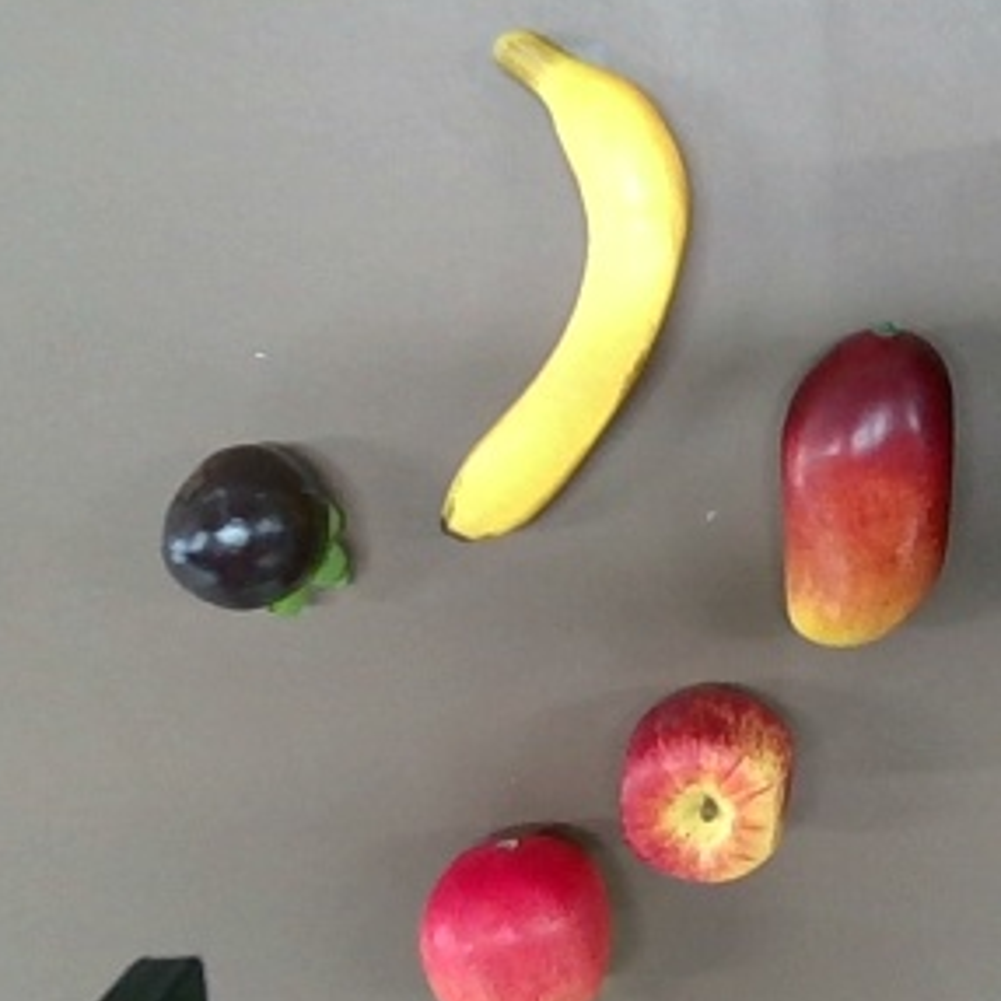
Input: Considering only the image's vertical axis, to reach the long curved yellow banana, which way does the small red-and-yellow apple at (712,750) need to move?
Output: Up.
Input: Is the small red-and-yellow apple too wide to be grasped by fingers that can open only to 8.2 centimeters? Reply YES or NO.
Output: NO.
